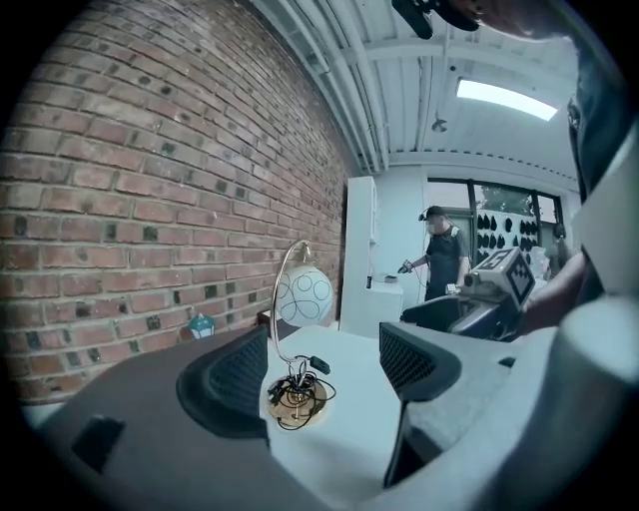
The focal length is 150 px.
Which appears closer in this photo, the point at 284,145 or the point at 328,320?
the point at 284,145

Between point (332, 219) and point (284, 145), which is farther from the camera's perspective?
point (332, 219)

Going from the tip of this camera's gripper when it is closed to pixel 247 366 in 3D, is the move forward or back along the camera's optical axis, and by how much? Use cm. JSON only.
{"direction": "back", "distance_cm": 4.6}

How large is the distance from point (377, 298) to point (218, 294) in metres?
1.304

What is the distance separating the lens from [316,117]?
895 mm

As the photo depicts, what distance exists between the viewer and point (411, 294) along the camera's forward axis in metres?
2.183

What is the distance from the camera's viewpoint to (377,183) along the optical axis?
2360 mm

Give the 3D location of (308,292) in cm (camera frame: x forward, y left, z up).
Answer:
(27.4, 2.4, -7.2)

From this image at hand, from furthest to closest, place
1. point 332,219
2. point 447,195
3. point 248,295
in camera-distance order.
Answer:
point 447,195 → point 332,219 → point 248,295

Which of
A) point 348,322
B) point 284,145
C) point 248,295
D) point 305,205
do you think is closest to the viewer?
point 248,295

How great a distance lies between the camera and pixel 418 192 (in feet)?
6.936

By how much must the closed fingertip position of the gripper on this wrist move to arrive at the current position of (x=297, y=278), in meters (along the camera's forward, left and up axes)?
(0.177, 0.054, 0.005)

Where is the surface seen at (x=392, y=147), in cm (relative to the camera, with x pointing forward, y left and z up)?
(202.7, -118.2, 176.1)

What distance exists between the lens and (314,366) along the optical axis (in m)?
0.294

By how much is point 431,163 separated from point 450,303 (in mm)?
2816

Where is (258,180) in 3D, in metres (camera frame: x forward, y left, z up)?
(0.557, 0.258, 0.306)

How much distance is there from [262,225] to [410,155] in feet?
8.948

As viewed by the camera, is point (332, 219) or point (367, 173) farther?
point (367, 173)

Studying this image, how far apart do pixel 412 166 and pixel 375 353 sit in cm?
284.0

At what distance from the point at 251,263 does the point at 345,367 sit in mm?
517

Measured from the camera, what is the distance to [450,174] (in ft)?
6.445

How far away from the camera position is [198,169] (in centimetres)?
34.0

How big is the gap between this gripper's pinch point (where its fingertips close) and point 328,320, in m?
1.387

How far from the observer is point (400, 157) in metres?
2.100

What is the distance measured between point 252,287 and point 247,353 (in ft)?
1.884

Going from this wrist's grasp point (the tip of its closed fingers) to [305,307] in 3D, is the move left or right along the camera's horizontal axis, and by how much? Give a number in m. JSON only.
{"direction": "left", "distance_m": 0.037}

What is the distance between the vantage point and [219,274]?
44.7cm
